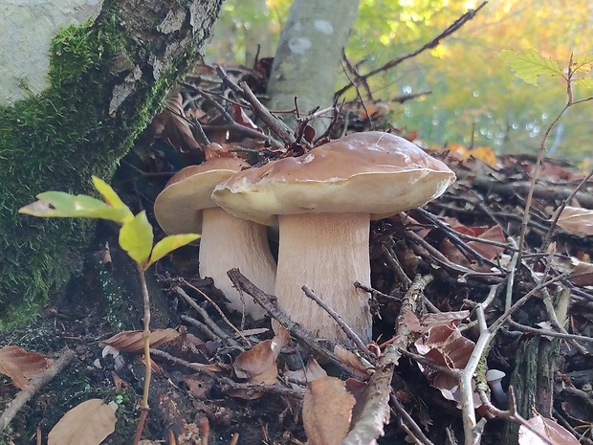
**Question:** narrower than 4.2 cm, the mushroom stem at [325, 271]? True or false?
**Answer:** false

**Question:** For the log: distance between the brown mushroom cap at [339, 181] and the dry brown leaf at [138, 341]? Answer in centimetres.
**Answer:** approximately 16.7 cm

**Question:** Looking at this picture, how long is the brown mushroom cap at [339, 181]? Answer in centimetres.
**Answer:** approximately 15.5 cm

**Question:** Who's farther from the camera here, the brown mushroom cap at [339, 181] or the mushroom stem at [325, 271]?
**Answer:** the mushroom stem

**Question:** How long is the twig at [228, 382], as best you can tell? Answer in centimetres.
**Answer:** approximately 9.5 cm

